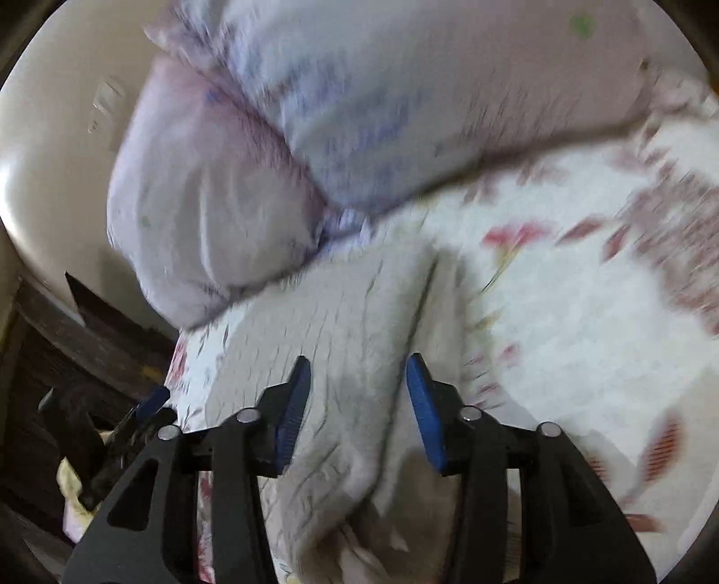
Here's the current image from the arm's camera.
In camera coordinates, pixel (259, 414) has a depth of 7.3 centimetres.
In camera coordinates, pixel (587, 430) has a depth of 11.0 centimetres.
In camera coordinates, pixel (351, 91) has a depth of 23.0 centimetres.
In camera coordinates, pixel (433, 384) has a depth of 9.1 centimetres.
